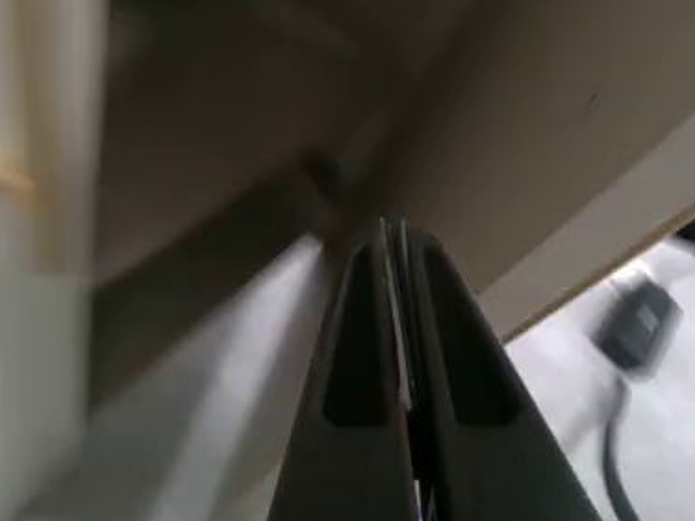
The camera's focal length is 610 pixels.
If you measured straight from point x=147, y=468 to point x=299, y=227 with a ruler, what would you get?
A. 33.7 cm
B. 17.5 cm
A. 33.7 cm
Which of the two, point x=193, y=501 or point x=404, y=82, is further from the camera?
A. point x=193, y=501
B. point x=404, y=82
A. point x=193, y=501
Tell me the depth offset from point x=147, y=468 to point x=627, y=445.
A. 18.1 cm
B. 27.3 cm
B. 27.3 cm
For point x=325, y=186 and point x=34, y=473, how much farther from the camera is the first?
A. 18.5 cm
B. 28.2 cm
A. 18.5 cm
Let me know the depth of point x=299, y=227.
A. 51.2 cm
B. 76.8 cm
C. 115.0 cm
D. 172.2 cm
B. 76.8 cm
